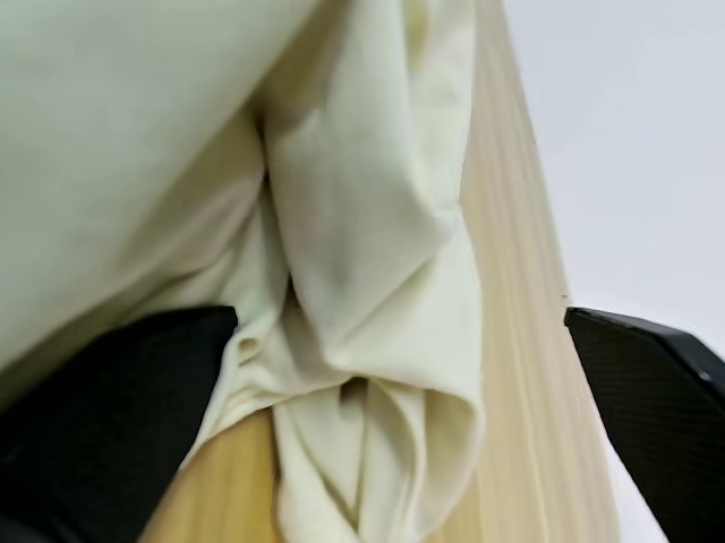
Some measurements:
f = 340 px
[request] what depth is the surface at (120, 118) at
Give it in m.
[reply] 0.057 metres
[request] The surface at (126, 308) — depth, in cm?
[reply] 7.5 centimetres
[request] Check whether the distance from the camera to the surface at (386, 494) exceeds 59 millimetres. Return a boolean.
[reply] true
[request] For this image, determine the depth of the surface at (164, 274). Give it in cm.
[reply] 7.8 centimetres
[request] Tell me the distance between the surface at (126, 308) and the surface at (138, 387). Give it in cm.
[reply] 2.6 centimetres
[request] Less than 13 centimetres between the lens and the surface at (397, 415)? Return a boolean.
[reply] true
